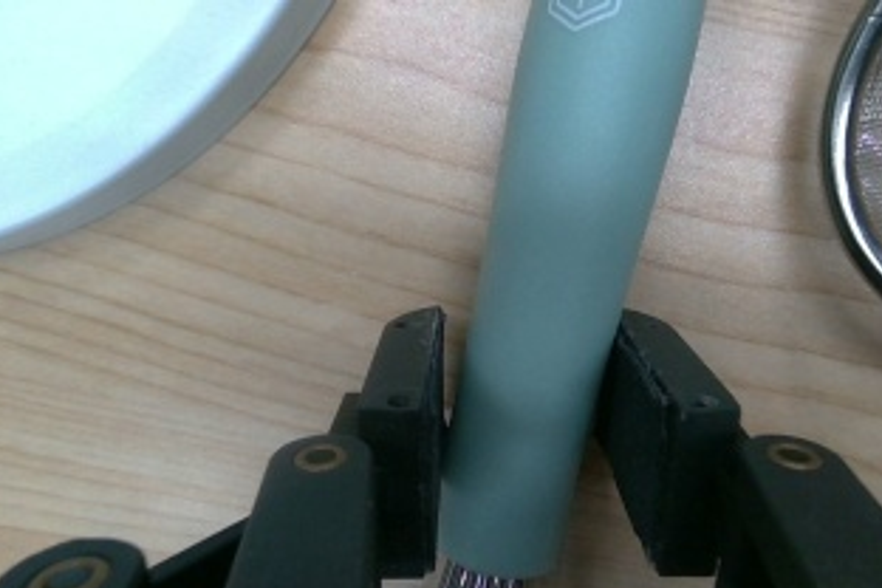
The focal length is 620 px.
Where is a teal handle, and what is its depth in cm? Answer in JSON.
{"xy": [606, 49], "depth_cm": 7.0}
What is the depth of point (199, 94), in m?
0.097
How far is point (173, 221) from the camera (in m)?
0.112
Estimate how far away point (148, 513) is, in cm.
12.2
